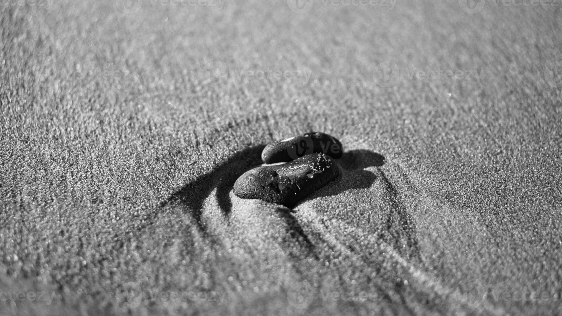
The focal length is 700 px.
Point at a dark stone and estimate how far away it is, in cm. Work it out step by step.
Position in the image: (287, 180)
Endpoints: (234, 192), (338, 167)
Span in pixels = √((338 - 234)² + (192 - 167)²) = 107 px
True span ≈ 4.2 cm
Depth = focal length × true span / span in pixels = 700 × 4.2 / 107 = 27.5 cm
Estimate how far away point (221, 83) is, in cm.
34.0
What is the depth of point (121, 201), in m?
0.270
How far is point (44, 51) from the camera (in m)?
0.341
